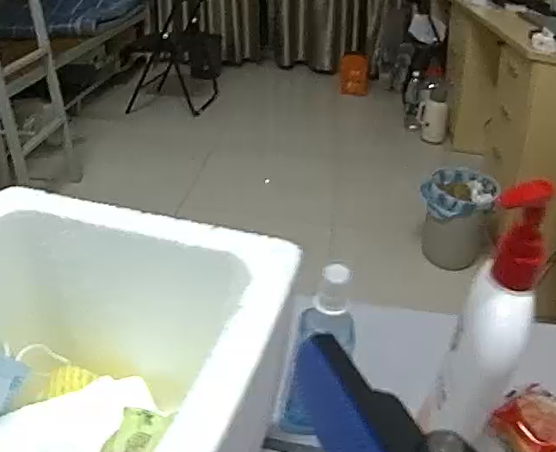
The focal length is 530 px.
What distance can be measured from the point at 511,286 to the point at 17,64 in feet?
5.994

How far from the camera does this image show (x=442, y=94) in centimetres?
264.6

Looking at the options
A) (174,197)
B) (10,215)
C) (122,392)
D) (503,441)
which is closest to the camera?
(10,215)

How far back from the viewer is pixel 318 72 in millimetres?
3648

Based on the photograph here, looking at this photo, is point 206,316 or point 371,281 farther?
point 371,281

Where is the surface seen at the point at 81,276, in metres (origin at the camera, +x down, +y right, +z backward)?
(0.029, -0.107, -0.274)

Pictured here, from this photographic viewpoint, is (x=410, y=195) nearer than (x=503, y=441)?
No

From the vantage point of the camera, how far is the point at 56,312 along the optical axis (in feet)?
0.956

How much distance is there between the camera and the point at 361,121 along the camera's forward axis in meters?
2.885

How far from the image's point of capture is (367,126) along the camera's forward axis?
9.302 feet

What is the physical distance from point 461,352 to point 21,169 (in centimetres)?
176.9

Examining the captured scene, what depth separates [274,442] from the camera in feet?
1.113

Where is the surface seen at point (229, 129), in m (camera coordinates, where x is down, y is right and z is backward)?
(-0.499, -0.246, -2.715)

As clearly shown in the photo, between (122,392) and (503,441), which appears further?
(503,441)

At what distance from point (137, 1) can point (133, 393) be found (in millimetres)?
3401

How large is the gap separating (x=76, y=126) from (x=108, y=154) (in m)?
0.448

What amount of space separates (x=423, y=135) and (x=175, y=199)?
1417 millimetres

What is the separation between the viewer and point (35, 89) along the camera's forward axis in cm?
247.2

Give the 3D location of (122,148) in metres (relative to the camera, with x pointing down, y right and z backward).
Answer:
(-0.376, -0.746, -2.459)

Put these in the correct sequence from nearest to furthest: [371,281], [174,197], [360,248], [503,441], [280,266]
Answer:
[280,266] < [503,441] < [371,281] < [360,248] < [174,197]

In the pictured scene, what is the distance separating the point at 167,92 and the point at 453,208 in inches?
82.88

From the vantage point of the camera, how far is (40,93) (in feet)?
8.501

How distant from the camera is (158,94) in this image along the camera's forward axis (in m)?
3.117
